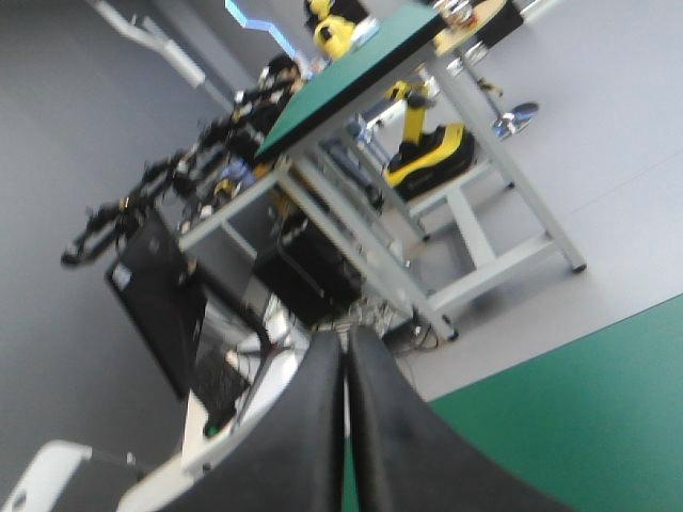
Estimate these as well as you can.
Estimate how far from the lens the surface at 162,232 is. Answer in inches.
55.3 in
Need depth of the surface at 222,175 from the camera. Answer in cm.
200.5 cm
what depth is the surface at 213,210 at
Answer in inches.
76.0 in
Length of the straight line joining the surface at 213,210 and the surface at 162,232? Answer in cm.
53.1 cm
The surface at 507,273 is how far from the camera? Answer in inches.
72.3 in
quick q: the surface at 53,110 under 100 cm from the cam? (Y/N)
N
